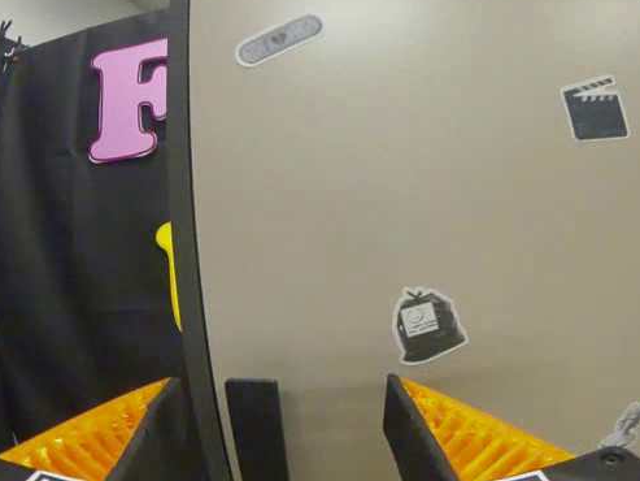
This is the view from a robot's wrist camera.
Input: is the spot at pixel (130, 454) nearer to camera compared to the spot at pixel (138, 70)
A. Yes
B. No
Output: A.
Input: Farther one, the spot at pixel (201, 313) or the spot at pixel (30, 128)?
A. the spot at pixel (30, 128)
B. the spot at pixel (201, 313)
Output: A.
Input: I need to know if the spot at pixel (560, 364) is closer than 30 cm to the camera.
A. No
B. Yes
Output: B.
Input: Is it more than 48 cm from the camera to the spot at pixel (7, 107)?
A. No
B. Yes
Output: B.
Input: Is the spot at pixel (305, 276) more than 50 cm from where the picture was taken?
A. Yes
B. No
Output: B.
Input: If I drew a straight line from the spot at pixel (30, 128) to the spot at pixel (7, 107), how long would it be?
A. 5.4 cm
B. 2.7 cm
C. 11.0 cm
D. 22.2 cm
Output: C.
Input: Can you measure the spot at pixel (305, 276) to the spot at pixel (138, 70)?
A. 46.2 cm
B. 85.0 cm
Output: B.
